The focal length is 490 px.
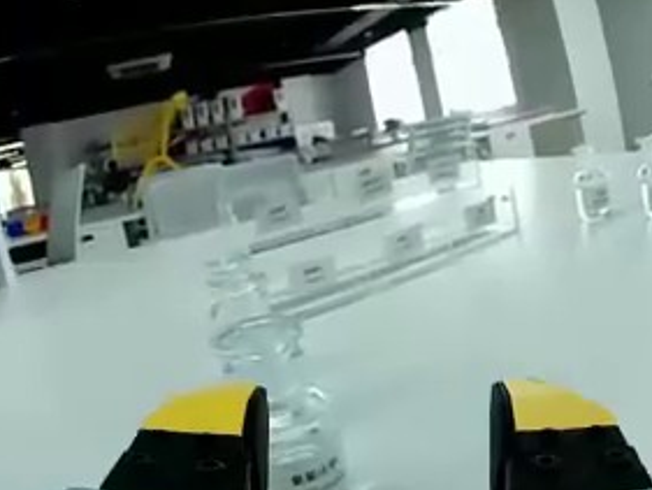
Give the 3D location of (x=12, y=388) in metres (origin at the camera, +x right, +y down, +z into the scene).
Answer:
(-0.299, 0.152, 0.387)

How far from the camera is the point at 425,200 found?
559 millimetres

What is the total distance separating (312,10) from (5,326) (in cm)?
505.2

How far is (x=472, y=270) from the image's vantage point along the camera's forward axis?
48.6 cm

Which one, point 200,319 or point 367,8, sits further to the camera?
point 367,8

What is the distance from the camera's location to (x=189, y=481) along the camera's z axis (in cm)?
7.6

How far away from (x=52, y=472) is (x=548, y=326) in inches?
13.70

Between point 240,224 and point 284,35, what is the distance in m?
5.35

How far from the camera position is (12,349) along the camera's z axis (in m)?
0.50

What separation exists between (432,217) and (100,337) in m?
0.41

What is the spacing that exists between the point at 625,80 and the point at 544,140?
1.53 m

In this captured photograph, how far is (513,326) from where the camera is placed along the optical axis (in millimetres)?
341

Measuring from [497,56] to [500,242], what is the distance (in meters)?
4.92

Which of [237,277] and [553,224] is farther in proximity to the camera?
[553,224]

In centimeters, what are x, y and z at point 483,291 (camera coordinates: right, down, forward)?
(14.0, 4.5, 42.4)

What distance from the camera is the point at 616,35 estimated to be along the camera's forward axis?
14.483 ft

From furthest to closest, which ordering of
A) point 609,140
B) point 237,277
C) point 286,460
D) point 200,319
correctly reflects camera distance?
point 609,140, point 200,319, point 237,277, point 286,460

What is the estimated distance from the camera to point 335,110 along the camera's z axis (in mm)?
5354

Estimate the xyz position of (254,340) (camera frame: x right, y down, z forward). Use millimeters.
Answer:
(-29, 39, 193)

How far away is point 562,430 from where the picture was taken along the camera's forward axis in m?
0.09

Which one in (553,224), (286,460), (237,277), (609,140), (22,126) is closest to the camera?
(286,460)

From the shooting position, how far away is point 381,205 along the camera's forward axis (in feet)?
1.80

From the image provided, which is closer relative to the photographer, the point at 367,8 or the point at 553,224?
the point at 553,224
